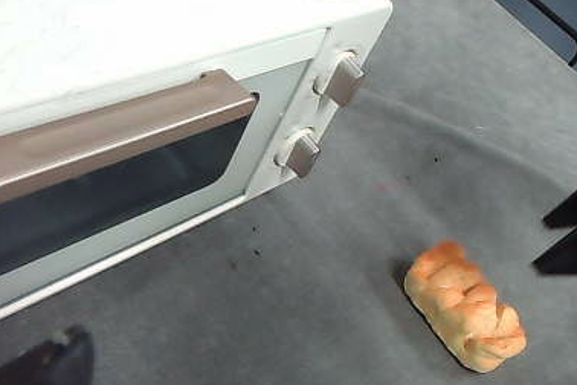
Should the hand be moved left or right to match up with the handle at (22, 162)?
Left
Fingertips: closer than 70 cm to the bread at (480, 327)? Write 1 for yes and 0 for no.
1
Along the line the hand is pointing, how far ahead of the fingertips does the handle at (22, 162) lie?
14.6 cm
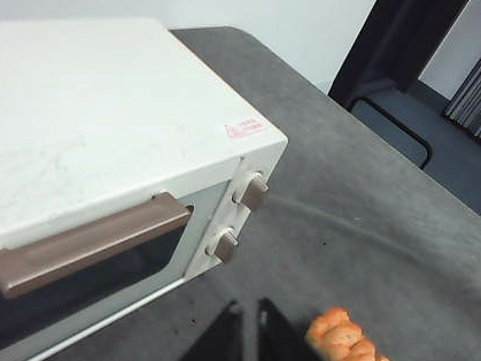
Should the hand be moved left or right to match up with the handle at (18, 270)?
Left
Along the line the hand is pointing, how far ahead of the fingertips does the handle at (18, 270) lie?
14.3 cm
